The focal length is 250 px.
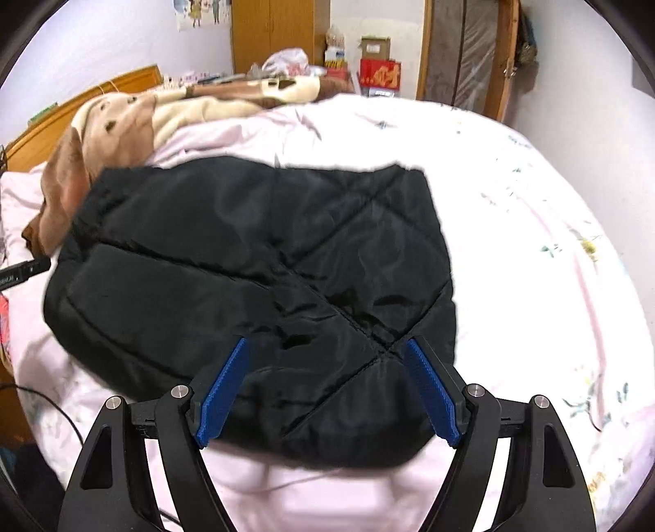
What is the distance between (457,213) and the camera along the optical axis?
336 millimetres

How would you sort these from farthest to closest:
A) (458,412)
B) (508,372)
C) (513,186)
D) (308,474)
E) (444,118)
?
(444,118)
(513,186)
(508,372)
(308,474)
(458,412)

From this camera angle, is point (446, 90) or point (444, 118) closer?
point (444, 118)

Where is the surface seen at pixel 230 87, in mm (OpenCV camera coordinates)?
(-365, -706, 693)

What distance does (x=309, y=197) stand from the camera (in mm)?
215

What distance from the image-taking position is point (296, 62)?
1.32 m

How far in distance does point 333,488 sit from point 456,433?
0.14m

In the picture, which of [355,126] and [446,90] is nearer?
[355,126]

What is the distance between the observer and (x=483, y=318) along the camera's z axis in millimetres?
229

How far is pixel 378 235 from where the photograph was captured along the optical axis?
0.20m

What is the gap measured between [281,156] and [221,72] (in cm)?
212.3

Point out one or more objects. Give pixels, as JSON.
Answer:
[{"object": "pink floral bedsheet", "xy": [552, 266]}, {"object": "cable", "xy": [60, 409]}]

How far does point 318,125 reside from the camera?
1.780 ft

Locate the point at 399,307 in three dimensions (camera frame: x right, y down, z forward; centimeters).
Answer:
(5.2, 2.3, 17.8)

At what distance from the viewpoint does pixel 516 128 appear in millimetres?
1559

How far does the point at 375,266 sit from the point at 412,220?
0.06 metres

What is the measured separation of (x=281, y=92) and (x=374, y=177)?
0.81 m

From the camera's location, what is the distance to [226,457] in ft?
0.49
